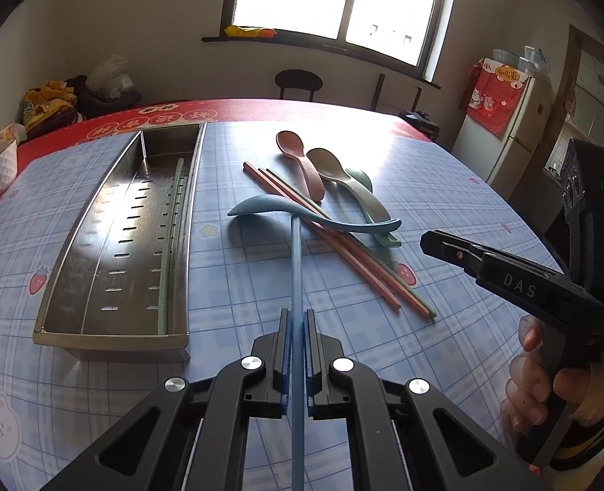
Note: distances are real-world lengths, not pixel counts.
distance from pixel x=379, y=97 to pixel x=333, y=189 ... 145.9 cm.
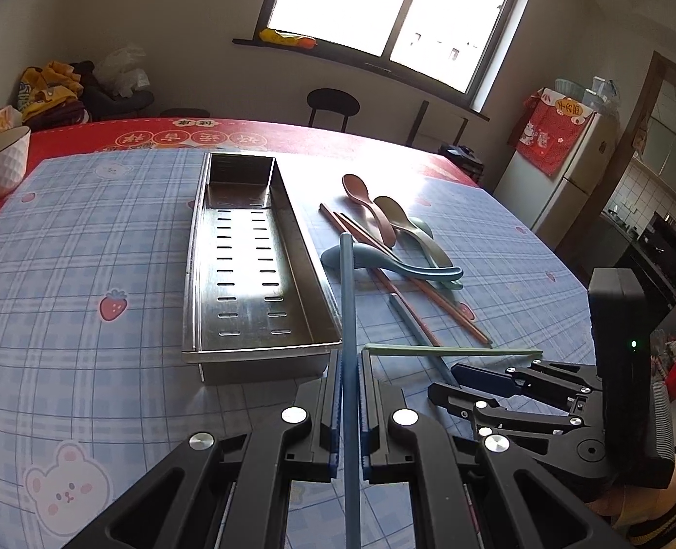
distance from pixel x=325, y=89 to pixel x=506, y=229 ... 106.1 cm.
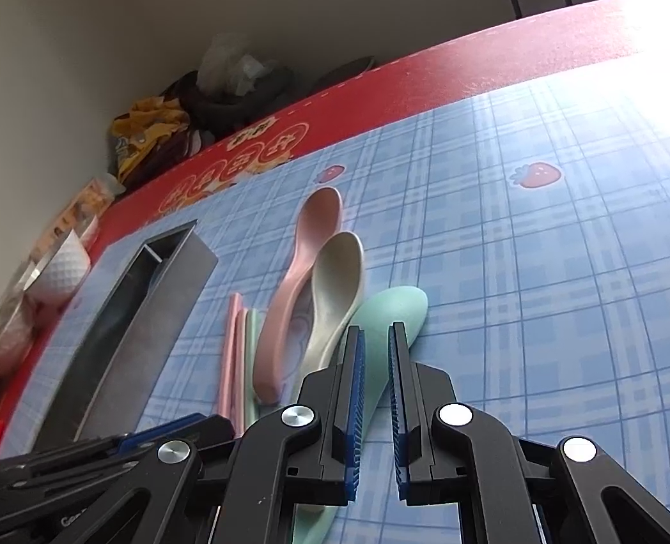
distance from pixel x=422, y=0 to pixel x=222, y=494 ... 124.2 cm.
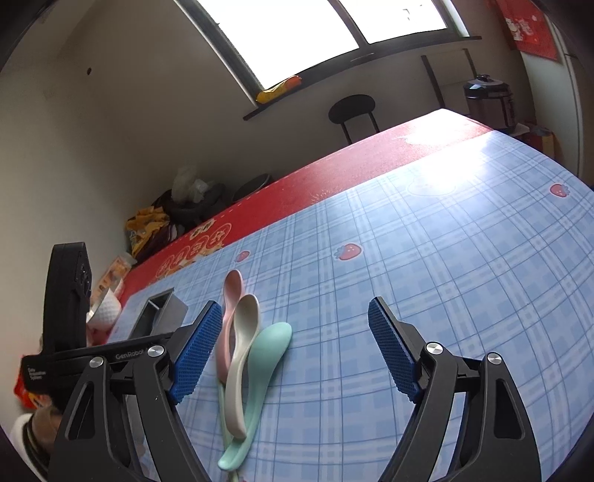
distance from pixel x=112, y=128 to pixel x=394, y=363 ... 176.7 cm.
